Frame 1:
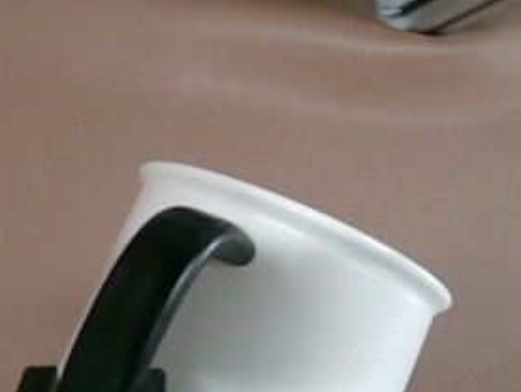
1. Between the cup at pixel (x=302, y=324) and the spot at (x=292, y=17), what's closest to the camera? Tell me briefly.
The nearer one is the cup at pixel (x=302, y=324).
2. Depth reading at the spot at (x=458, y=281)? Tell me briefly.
About 64.3 centimetres.
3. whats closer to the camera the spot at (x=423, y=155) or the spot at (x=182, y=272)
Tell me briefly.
I'd say the spot at (x=182, y=272).
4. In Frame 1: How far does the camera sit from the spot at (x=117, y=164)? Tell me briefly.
51.8 centimetres from the camera.
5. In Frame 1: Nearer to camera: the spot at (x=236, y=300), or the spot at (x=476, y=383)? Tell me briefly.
I'd say the spot at (x=236, y=300).
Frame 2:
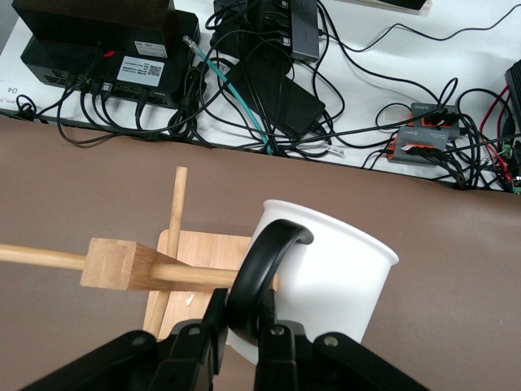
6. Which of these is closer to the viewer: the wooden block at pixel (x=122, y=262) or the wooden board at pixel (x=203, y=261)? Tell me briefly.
The wooden block is nearer the lens.
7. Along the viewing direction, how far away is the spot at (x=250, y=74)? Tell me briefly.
Roughly 54.7 centimetres.
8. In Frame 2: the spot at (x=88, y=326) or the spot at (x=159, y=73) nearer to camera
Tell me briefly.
I'd say the spot at (x=88, y=326).
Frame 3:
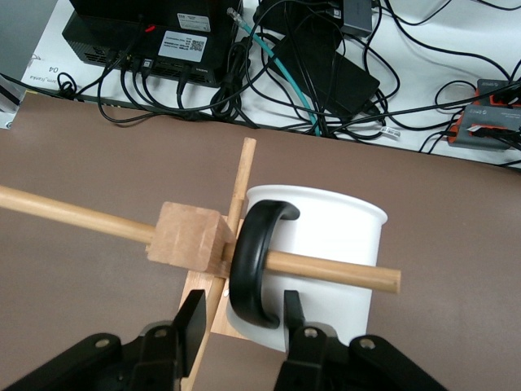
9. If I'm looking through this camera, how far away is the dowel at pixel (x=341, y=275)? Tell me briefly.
Roughly 13.6 centimetres from the viewpoint.
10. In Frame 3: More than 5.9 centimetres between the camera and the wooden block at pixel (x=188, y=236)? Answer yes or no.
Yes.
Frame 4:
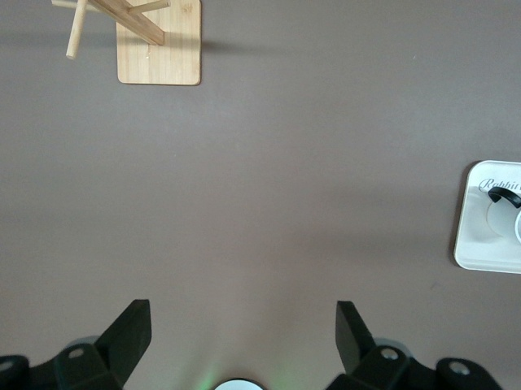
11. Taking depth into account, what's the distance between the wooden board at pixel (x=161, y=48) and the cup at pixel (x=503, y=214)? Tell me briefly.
I'd say 70.9 centimetres.
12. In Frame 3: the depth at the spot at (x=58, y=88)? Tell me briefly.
The spot at (x=58, y=88) sits about 54.3 centimetres away.
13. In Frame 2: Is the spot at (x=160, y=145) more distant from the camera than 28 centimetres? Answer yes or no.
Yes.
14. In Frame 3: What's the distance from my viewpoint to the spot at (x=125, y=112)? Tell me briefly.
About 51.9 centimetres.
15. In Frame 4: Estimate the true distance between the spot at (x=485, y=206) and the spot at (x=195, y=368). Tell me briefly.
Looks like 71.3 centimetres.
